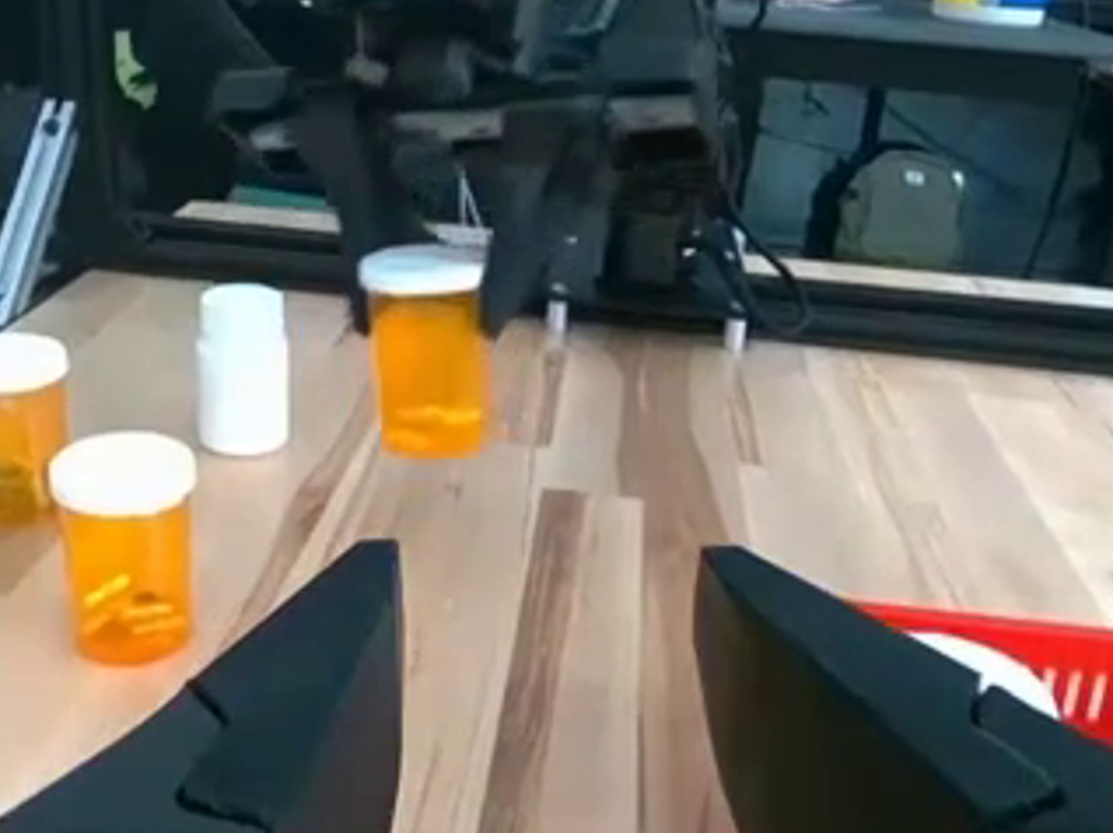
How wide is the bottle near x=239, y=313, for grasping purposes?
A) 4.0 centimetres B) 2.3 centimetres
A
